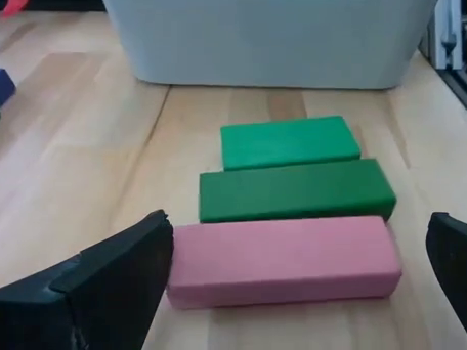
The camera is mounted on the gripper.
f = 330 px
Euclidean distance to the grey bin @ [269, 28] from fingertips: 12cm.
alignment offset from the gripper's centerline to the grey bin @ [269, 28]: Left 1cm, up 7cm.
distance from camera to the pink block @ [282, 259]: 11cm.
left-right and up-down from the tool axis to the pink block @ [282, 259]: Left 1cm, down 1cm.
